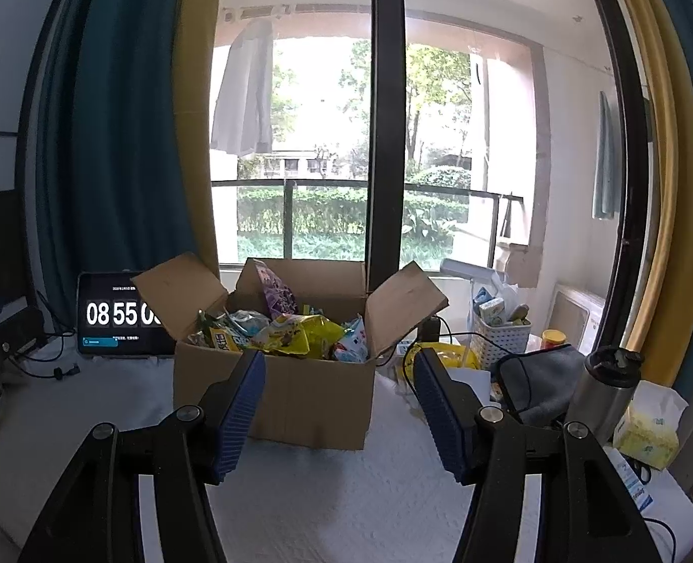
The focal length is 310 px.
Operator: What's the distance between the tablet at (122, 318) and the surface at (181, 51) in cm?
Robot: 53.3 centimetres
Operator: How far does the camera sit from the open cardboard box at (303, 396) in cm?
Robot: 36.5 centimetres
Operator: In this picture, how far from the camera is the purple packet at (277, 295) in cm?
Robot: 53.7 centimetres
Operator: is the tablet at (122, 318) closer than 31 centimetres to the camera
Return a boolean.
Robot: False
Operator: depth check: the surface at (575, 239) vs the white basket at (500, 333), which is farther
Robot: The surface at (575, 239)
